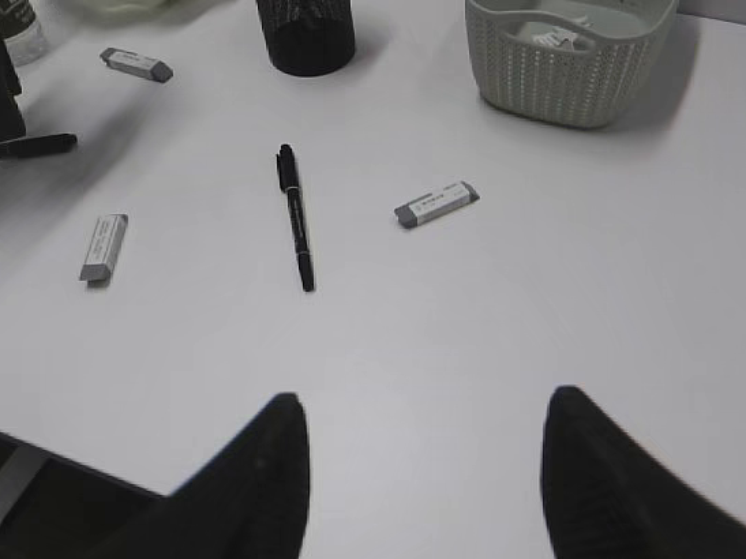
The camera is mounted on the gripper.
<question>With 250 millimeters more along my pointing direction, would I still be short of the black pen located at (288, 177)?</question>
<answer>yes</answer>
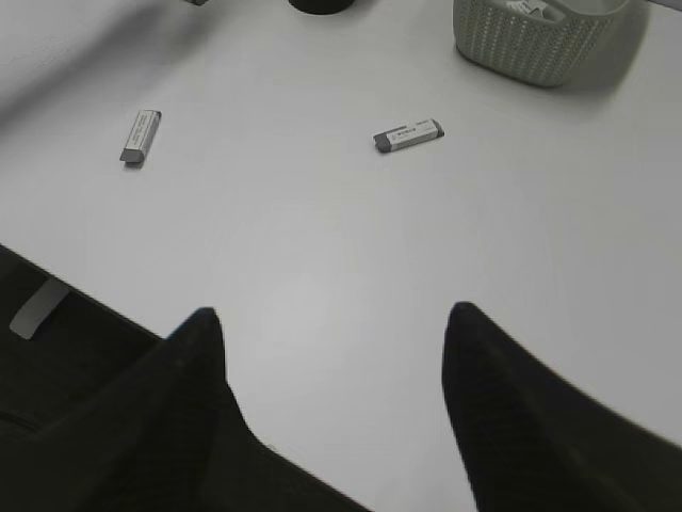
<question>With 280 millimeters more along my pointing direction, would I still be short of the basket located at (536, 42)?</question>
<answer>yes</answer>
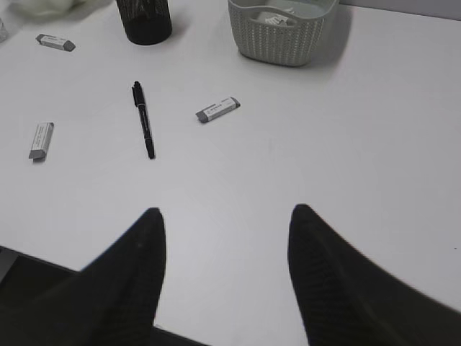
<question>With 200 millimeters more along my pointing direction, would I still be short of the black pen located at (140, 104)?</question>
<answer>yes</answer>
